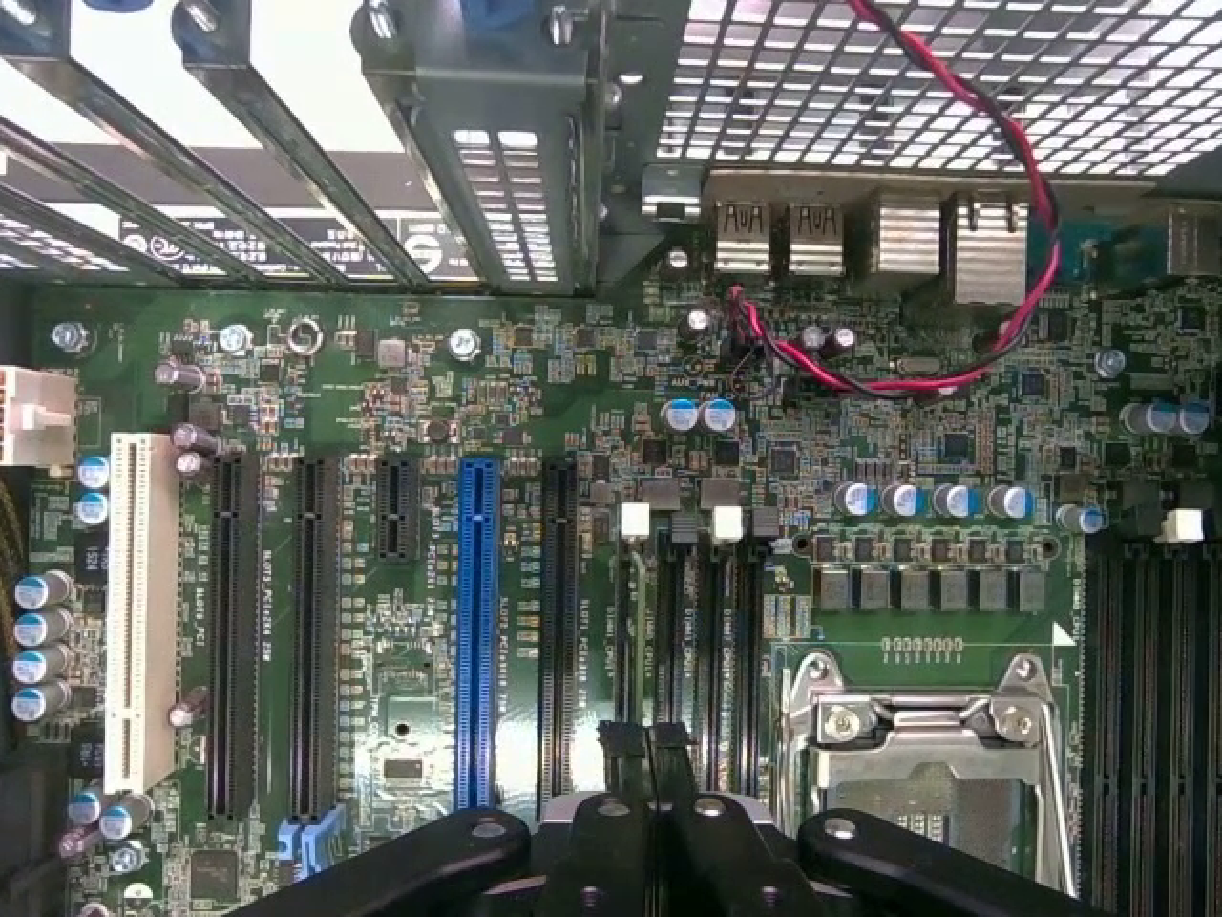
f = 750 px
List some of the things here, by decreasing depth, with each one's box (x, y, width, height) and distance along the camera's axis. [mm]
- cylindrical capacitor: [1056, 504, 51, 31]; 198 mm
- black memory slot: [538, 458, 42, 348]; 196 mm
- cylindrical capacitor: [1121, 401, 57, 35]; 196 mm
- cylindrical capacitor: [985, 485, 46, 35]; 194 mm
- cylindrical capacitor: [932, 483, 40, 37]; 194 mm
- cylindrical capacitor: [832, 481, 41, 37]; 194 mm
- cylindrical capacitor: [880, 483, 40, 35]; 193 mm
- cylindrical capacitor: [661, 399, 38, 35]; 191 mm
- black memory slot: [288, 458, 52, 365]; 191 mm
- black expansion slot: [206, 455, 56, 365]; 191 mm
- blue expansion slot: [454, 458, 46, 352]; 191 mm
- cylindrical capacitor: [699, 397, 38, 37]; 190 mm
- cylindrical capacitor: [13, 569, 60, 42]; 188 mm
- cylindrical capacitor: [155, 359, 51, 35]; 187 mm
- cylindrical capacitor: [99, 793, 54, 48]; 187 mm
- cylindrical capacitor: [13, 606, 60, 42]; 185 mm
- cylindrical capacitor: [11, 644, 60, 42]; 185 mm
- cylindrical capacitor: [11, 680, 60, 42]; 185 mm
- white plastic connector: [103, 434, 76, 359]; 181 mm

